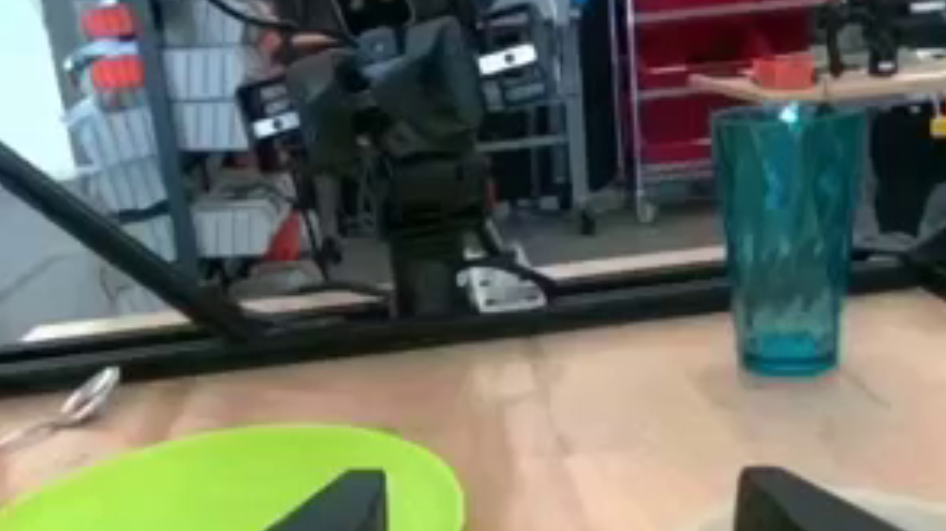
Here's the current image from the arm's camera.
Question: If pixel rows were numbered from the bottom of the photo upward, which of the small orange-handled metal spoon at (85,403) or the cup at (786,149) would sit on a higher-numbered row?
(a) the cup (b) the small orange-handled metal spoon
Answer: a

Question: To centre the cup at (786,149) in the photo, should the cup at (786,149) be slid left or right, as seen from the camera?
(a) right (b) left
Answer: b

Question: Looking through the camera, which side of the cup at (786,149) does the small orange-handled metal spoon at (85,403) sit on, left or right?
(a) left (b) right
Answer: a

